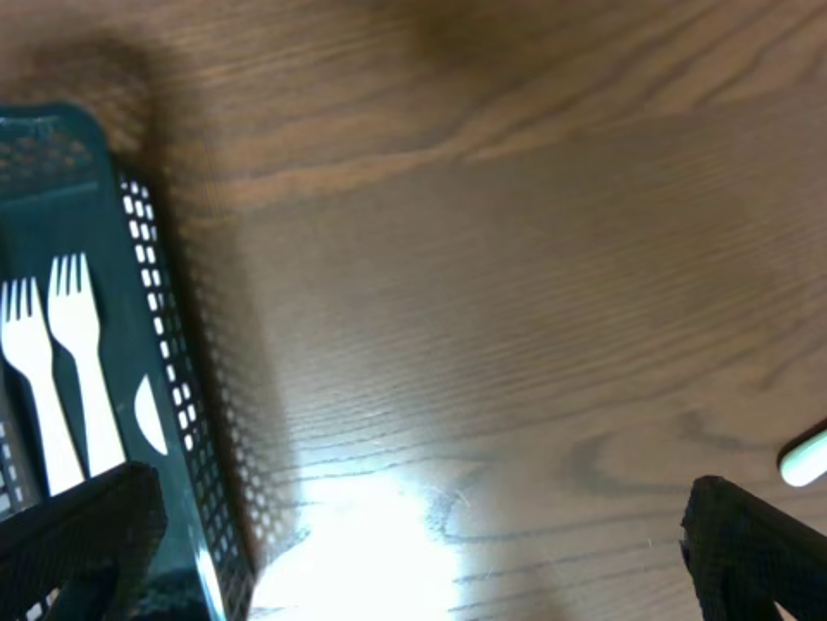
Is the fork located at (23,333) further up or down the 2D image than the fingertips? up
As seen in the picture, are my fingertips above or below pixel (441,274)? below
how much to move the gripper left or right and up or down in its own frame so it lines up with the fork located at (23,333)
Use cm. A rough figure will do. left 22 / down 7
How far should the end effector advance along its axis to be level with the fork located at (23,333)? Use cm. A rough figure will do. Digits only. 20
